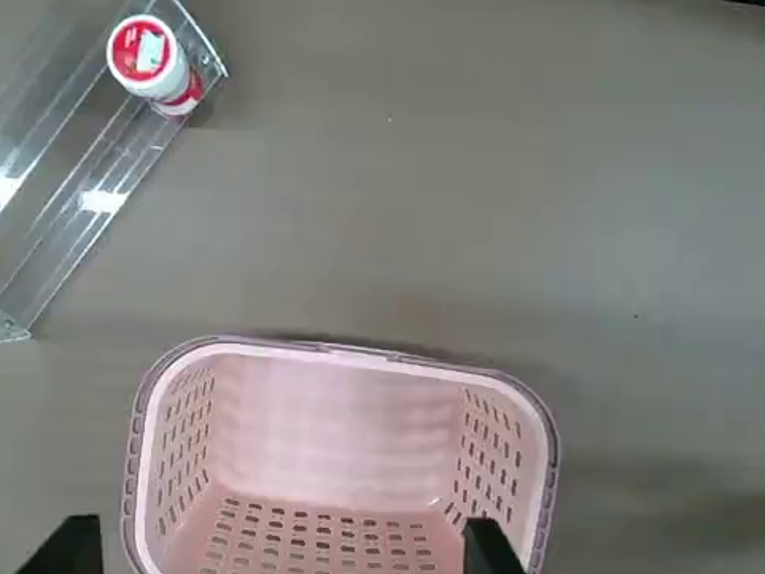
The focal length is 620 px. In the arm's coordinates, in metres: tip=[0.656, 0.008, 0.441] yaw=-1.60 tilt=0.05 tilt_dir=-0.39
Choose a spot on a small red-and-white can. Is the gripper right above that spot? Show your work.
Small red-and-white can: at (150, 65)
Spot straight below the gripper: (310, 343)
Offset right in the image: about -0.116 m
Offset up in the image: about 0.220 m
Image right, in the arm's axes = (cos(yaw), sin(yaw)) = (cos(-1.60), sin(-1.60)) = (-0.029, -1.000)
Image up, in the arm's axes = (-sin(yaw), cos(yaw)) = (1.000, -0.029)
Move = offset right * image right + offset up * image up = -0.116 * (-0.029, -1.000) + 0.220 * (1.000, -0.029) = (0.223, 0.110) m
Goal = tip + move = (0.656, 0.008) + (0.223, 0.110) = (0.879, 0.118) m
Length of the move = sqrt(0.223^2 + 0.110^2) = 0.249 m
Lined up (within 0.02 m)? 0.249 >= 0.02, so no
